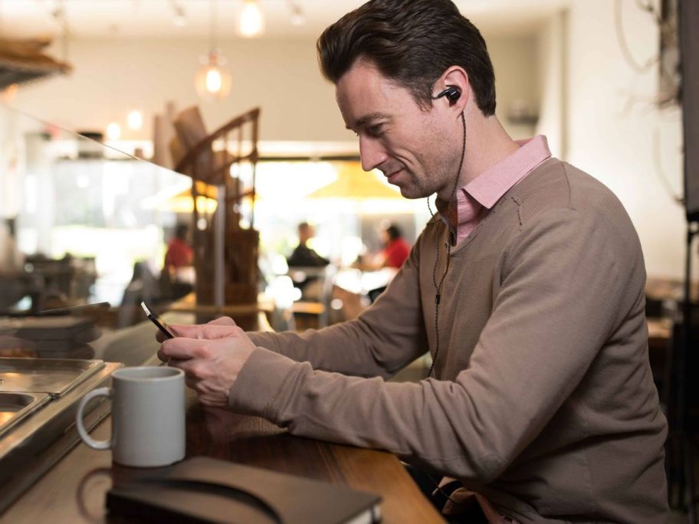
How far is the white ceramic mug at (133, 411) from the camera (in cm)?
69.7
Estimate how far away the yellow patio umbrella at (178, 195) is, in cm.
222.1
